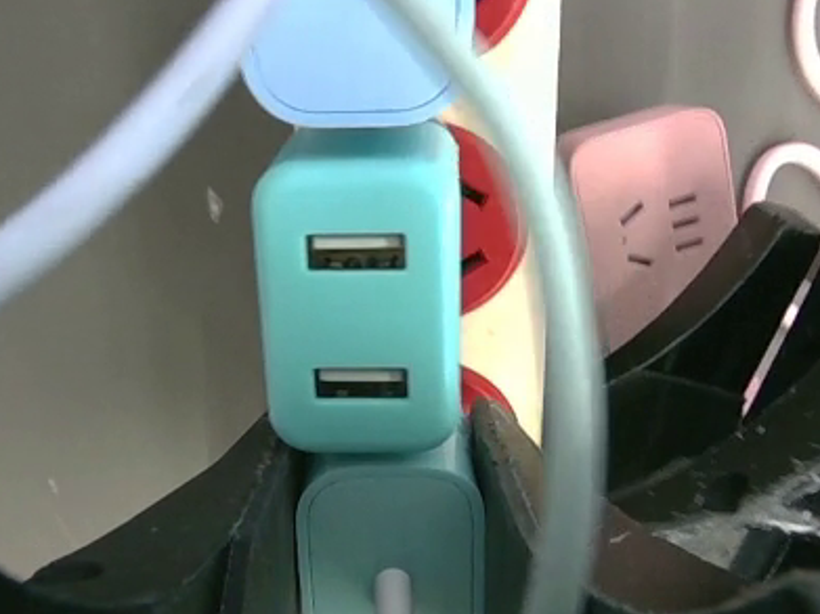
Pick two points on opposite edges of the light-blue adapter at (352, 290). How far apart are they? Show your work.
Actual size ≈ 2.6 cm
Opposite edges: (259, 295), (458, 285)
Size in pixels = sqrt((458 - 259)^2 + (295 - 285)^2) = 199 px
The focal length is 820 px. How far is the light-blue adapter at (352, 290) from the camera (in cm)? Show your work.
Distance from the camera = focal length * actual size / size in pixels = 820 * 2.6 / 199 = 10.7 cm
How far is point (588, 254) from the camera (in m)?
0.227
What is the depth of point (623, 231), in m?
0.225
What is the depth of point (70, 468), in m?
0.175
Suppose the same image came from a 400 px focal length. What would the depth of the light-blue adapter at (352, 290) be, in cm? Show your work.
Distance from the camera = focal length * actual size / size in pixels = 400 * 2.6 / 199 = 5.2 cm
